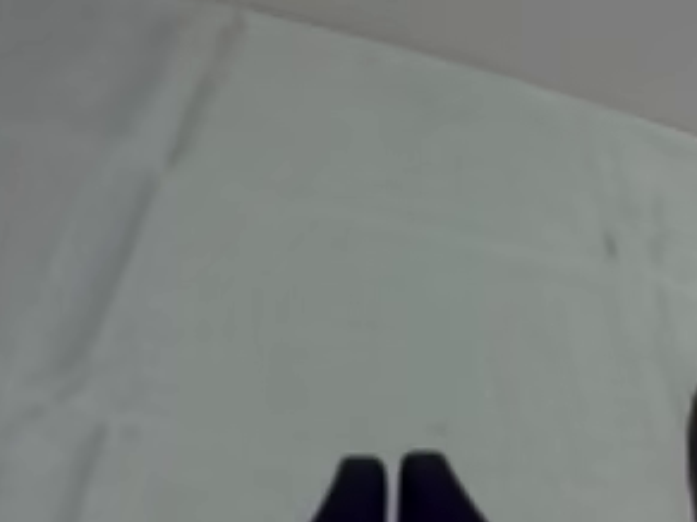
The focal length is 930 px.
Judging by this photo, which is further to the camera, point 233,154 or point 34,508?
point 233,154

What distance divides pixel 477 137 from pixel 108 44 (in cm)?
25.0

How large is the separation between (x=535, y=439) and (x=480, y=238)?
142 millimetres

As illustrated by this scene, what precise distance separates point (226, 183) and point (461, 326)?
14.7cm

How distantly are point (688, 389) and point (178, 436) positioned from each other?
0.263 m

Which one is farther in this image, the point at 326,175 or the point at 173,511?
the point at 326,175

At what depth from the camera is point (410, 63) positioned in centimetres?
66.3

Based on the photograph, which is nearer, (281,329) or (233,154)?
(281,329)

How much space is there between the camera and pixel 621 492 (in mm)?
391

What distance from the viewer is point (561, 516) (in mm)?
374

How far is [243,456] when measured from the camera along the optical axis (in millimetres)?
354

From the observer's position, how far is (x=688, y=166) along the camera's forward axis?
649mm

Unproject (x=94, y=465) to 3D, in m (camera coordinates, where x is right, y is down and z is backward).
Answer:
(-0.095, 0.076, -0.332)

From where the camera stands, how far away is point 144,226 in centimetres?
45.3

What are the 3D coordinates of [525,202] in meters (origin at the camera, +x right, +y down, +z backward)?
(0.107, -0.036, -0.554)

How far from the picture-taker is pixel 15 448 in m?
0.327

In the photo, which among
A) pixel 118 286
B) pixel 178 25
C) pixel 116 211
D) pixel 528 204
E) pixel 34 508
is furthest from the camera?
pixel 178 25

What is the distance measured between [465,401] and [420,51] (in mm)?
341

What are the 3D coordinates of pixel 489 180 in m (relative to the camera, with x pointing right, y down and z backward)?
(0.086, -0.049, -0.563)

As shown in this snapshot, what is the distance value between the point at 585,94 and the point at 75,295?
0.438m

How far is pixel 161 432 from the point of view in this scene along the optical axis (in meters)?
0.353

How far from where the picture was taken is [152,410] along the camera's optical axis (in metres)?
0.361

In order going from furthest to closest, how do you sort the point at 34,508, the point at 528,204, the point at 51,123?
the point at 528,204, the point at 51,123, the point at 34,508
